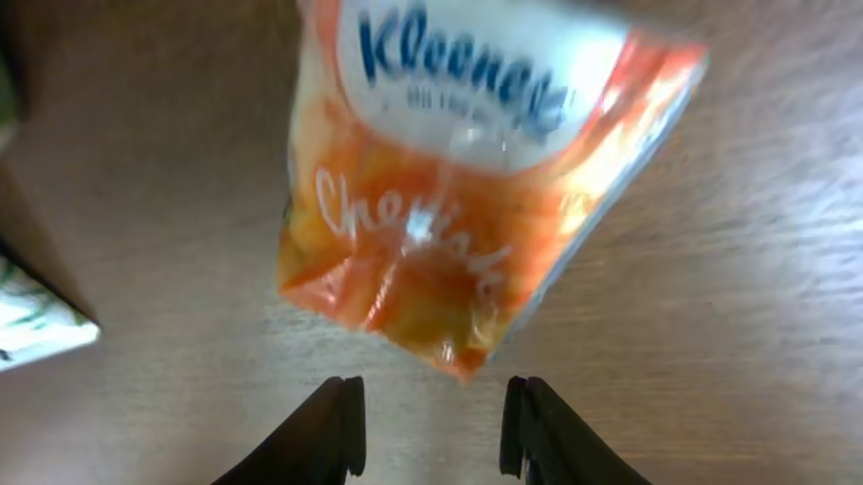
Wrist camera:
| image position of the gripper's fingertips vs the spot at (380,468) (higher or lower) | higher |
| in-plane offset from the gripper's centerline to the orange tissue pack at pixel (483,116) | right by 1 cm and up by 6 cm |
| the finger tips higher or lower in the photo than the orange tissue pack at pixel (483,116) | lower |
